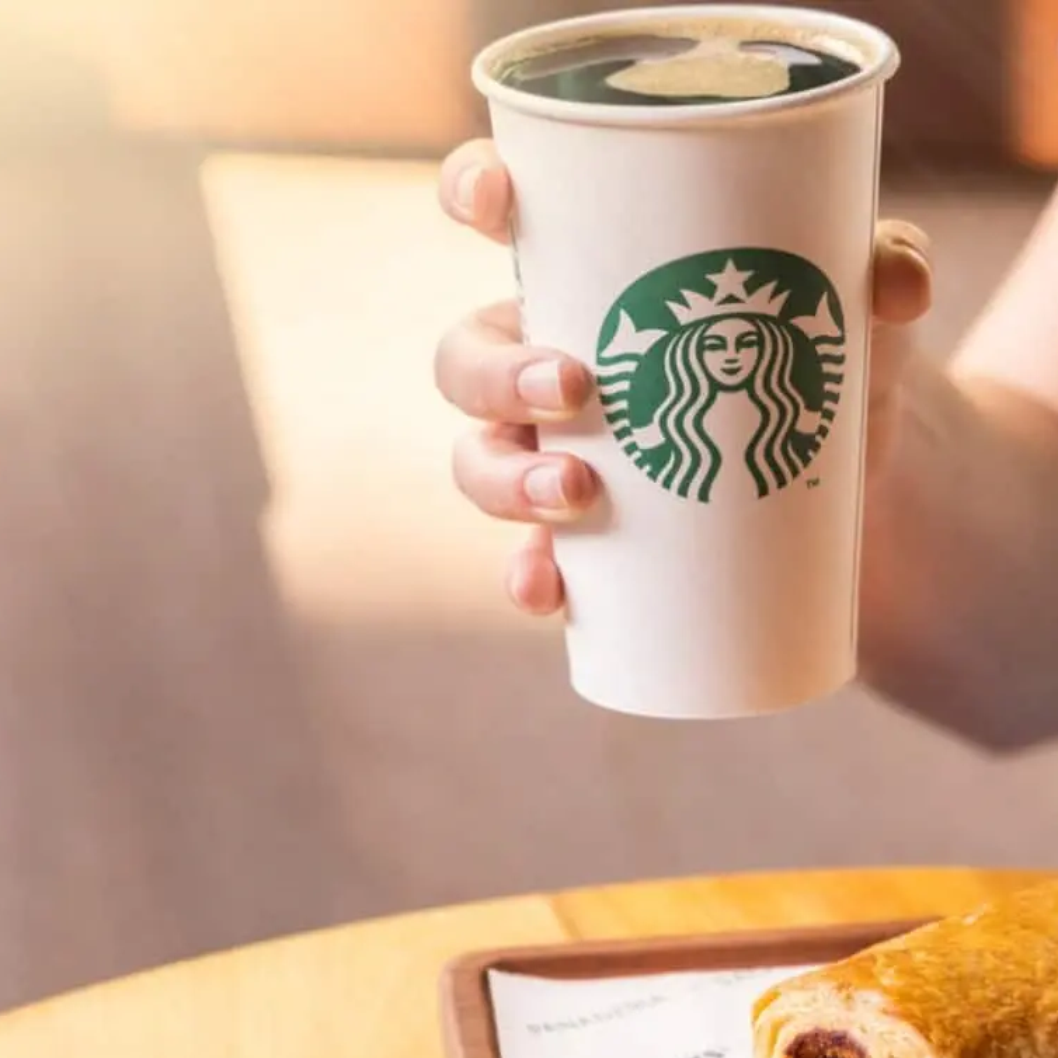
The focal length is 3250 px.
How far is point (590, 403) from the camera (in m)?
0.686
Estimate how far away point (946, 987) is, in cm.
70.6
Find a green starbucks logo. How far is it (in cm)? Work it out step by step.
Position in the image: (723, 371)
Edge pixels: (651, 479), (800, 260)
Size in pixels = sqrt((800 - 651)^2 + (479 - 260)^2) = 265 px
Real size ≈ 5.5 cm
Depth = focal length * real size / size in pixels = 3250 * 5.5 / 265 = 67.5 cm
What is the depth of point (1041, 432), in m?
0.909
